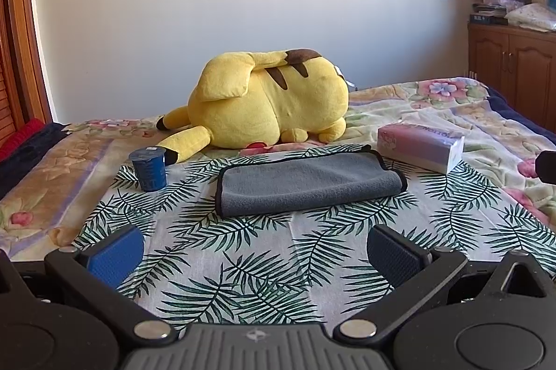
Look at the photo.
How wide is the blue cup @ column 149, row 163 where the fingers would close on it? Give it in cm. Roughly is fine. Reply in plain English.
Width-wise, the blue cup @ column 149, row 163 comes in at 5 centimeters.
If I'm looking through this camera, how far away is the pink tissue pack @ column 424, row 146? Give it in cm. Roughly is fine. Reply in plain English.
The pink tissue pack @ column 424, row 146 sits 57 centimeters from the camera.
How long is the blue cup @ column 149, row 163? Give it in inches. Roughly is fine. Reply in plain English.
The estimate for the length of the blue cup @ column 149, row 163 is 3 inches.
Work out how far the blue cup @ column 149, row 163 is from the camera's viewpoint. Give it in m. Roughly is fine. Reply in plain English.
The range from the camera to the blue cup @ column 149, row 163 is 0.58 meters.
